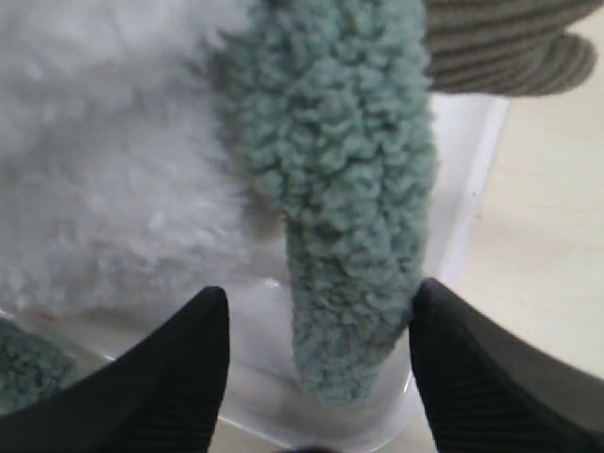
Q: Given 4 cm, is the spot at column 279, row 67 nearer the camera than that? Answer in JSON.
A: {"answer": false}
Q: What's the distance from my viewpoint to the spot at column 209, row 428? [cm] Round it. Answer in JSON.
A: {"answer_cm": 10}
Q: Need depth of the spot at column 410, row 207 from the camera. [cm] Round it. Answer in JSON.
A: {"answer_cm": 9}
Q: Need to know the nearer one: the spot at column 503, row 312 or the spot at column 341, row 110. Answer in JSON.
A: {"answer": "spot at column 341, row 110"}
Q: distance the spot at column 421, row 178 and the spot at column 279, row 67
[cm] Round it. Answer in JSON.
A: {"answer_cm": 3}
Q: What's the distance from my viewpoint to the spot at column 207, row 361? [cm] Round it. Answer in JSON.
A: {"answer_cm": 10}
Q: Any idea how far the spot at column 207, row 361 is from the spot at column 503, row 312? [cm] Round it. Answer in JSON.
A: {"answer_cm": 13}
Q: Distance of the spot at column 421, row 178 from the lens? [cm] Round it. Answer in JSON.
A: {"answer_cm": 9}
